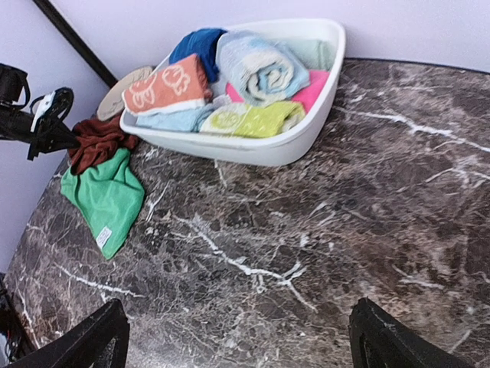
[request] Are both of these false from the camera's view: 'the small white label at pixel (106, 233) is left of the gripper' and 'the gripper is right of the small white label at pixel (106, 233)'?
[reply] no
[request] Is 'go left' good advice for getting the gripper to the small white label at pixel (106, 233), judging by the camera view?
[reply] yes
